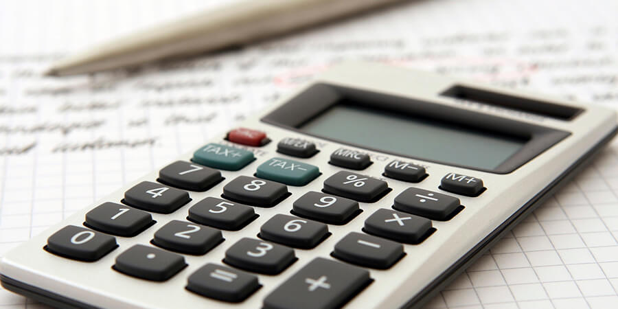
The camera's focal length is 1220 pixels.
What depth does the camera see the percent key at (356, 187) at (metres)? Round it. 0.20 m
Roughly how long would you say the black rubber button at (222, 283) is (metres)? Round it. 0.01 m
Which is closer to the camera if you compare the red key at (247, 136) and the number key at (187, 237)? The number key
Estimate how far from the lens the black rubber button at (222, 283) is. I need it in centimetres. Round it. 17 cm
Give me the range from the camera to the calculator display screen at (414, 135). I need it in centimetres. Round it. 22 cm
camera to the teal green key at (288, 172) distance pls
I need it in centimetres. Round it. 20 cm
